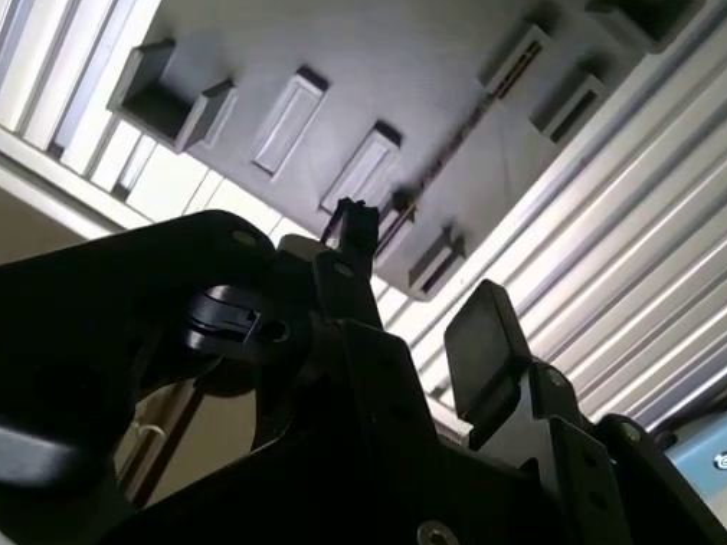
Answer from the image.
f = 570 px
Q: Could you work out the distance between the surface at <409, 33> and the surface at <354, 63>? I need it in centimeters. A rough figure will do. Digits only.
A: 3
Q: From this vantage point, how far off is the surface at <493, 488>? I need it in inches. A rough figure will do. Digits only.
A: 3
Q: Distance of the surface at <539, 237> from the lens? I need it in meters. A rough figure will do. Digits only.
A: 0.33
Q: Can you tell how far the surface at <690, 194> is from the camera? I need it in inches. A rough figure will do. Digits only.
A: 12
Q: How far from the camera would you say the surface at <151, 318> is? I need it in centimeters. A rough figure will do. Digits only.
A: 9
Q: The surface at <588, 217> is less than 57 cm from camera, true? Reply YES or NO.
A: YES
